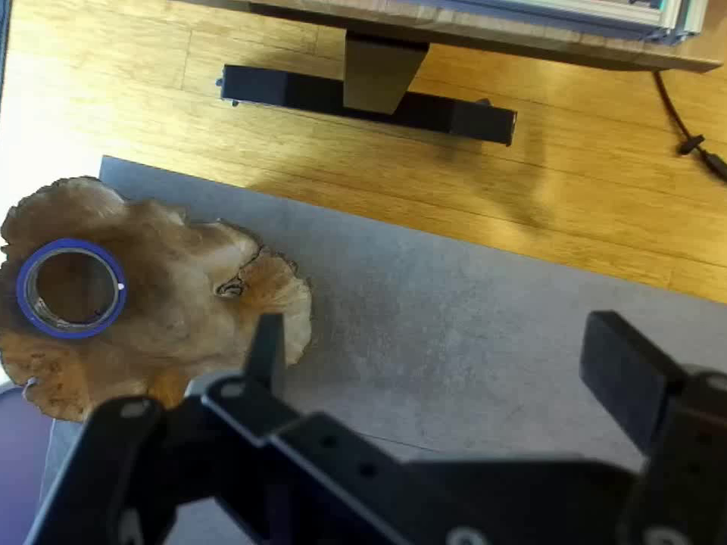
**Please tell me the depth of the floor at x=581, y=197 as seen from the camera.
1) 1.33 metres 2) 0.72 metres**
1

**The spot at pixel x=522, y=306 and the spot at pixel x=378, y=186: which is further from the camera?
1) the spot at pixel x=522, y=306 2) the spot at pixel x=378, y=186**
2

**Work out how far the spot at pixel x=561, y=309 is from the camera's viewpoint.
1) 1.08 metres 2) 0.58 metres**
2

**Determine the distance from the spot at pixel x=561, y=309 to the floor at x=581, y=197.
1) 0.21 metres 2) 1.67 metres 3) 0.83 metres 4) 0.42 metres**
3

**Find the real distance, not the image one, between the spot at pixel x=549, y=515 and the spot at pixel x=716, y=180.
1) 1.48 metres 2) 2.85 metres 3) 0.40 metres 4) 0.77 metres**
1

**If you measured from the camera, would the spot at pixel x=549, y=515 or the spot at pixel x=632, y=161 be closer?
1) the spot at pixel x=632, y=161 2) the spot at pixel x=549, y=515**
2

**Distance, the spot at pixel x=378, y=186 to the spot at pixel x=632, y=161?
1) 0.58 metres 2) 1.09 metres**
1

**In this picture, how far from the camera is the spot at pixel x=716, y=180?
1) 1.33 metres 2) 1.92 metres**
1

